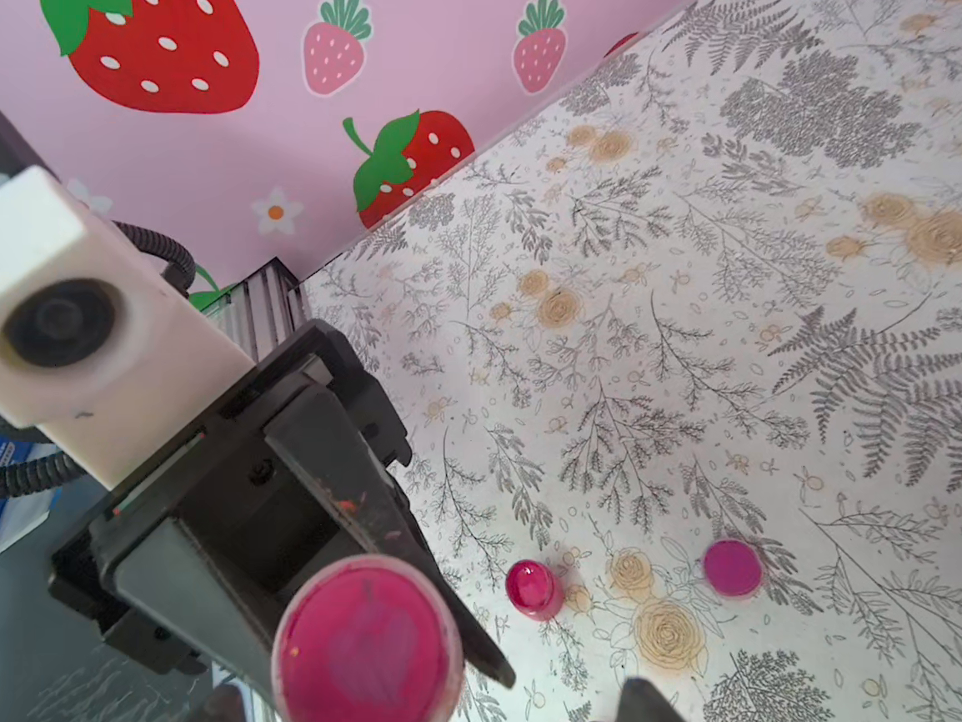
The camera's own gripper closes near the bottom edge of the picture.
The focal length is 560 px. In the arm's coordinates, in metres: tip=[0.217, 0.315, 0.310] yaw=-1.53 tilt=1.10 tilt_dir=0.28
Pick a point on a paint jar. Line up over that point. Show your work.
Paint jar: pixel (366, 660)
Going straight down, the gripper lands at: (430, 719)
Gap right in the image: about -0.008 m
Gap up in the image: about 0.008 m
Image right, in the arm's axes = (cos(yaw), sin(yaw)) = (cos(-1.53), sin(-1.53)) = (0.041, -0.999)
Image up, in the arm's axes = (-sin(yaw), cos(yaw)) = (0.999, 0.041)
Move = gap right * image right + gap up * image up = -0.008 * (0.041, -0.999) + 0.008 * (0.999, 0.041) = (0.008, 0.008) m
New position = tip + move = (0.217, 0.315) + (0.008, 0.008) = (0.225, 0.323) m
Length of the move = sqrt(0.008^2 + 0.008^2) = 0.011 m
Lined up already (within 0.02 m)? 0.011 < 0.02, so yes
